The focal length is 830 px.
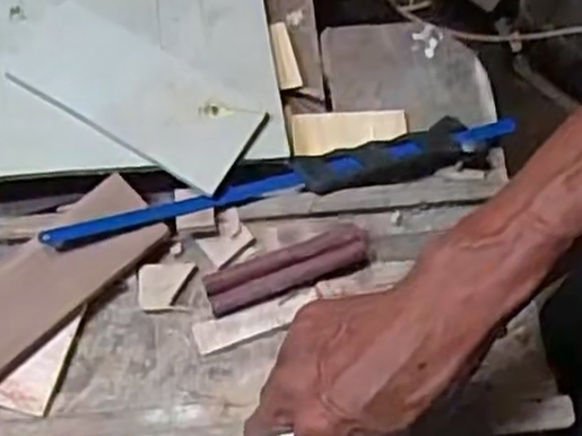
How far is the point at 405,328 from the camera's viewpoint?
0.368 meters

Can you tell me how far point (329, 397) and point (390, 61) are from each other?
11.18 inches

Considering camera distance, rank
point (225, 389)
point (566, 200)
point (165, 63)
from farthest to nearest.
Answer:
point (165, 63) > point (225, 389) > point (566, 200)

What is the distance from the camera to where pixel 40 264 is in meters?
0.483

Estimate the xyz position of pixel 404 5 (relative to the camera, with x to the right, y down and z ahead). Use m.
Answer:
(0.187, -0.351, 1.400)

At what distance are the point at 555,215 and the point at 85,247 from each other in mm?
266

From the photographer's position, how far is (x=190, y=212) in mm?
496

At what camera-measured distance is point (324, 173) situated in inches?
20.33

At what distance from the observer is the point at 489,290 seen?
0.363 m

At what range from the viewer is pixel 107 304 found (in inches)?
19.39

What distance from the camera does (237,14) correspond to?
0.555 m

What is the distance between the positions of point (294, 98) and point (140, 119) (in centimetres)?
10.4

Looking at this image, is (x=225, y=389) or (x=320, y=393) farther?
(x=225, y=389)

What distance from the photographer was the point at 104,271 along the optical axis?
1.598 feet

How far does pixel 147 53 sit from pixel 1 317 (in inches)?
7.35

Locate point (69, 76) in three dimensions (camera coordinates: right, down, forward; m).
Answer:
(-0.137, -0.087, 0.517)

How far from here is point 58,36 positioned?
0.530m

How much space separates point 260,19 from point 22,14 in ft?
0.498

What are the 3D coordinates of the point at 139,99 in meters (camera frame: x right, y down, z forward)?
(-0.093, -0.072, 0.515)

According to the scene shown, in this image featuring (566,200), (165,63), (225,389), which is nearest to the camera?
(566,200)

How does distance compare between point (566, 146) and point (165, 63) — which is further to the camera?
point (165, 63)

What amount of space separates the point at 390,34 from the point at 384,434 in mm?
307

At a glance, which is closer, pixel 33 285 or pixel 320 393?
pixel 320 393
